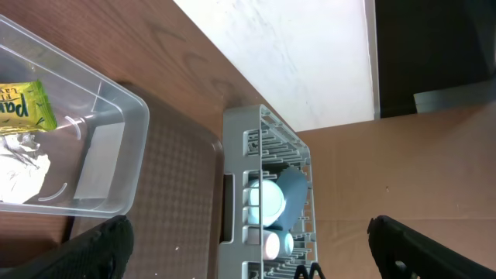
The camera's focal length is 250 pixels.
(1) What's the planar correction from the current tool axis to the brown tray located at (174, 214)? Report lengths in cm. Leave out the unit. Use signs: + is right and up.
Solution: -13.2, -23.8
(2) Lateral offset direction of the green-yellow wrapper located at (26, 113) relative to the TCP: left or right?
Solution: left
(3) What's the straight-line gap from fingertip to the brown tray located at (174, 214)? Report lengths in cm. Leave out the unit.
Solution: 38.1
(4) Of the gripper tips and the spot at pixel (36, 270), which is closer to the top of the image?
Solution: the gripper tips
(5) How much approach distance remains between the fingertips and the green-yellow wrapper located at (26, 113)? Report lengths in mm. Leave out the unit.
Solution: 143
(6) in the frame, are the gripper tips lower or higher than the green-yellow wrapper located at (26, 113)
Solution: lower
